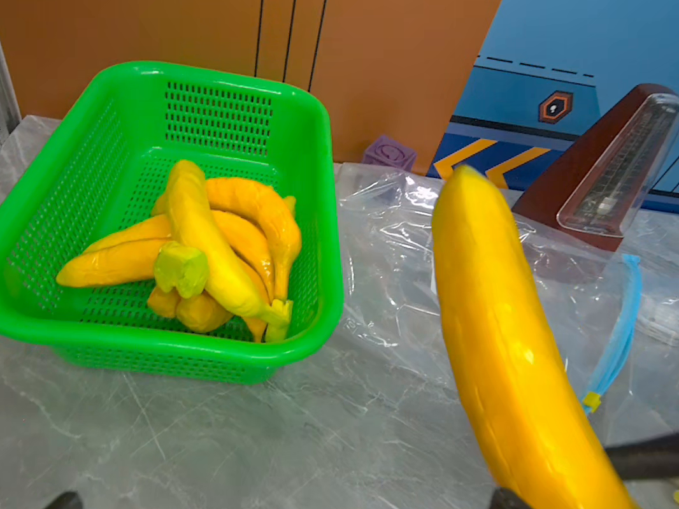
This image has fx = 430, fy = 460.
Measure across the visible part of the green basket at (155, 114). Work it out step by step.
True size: about 26.1 cm
Edge pixels: (5, 201), (337, 238)
Apparent size = sqrt((337 - 5)^2 + (238 - 201)^2) = 334 px
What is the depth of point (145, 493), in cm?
30.2
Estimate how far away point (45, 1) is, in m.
0.501
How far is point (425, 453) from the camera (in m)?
0.351
